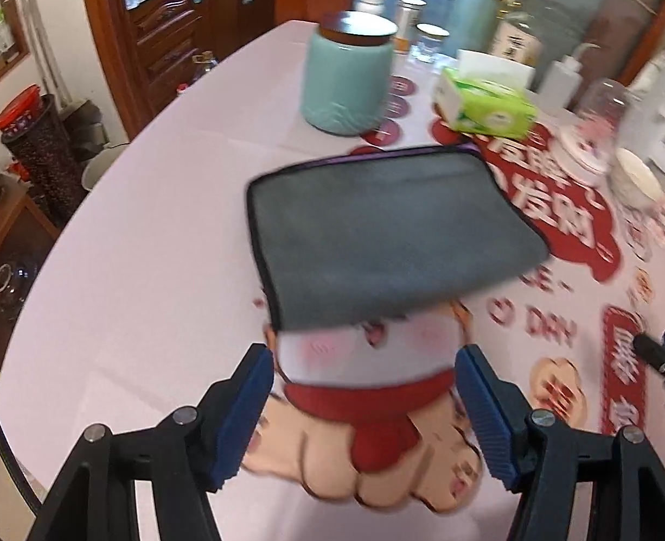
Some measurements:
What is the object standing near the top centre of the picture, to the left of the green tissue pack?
It is a teal jar with a brown lid.
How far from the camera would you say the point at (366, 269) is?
About 29.0 cm
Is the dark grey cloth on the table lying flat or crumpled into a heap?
The dark grey cloth is lying flat on the table.
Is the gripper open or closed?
The gripper is open.
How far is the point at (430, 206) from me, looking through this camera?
About 33.7 cm
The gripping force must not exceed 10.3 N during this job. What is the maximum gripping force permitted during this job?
10.3 N
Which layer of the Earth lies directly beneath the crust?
The mantle lies directly beneath the Earth's crust.
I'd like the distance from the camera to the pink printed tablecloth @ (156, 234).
About 31.1 cm
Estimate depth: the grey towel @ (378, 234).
About 31.3 cm
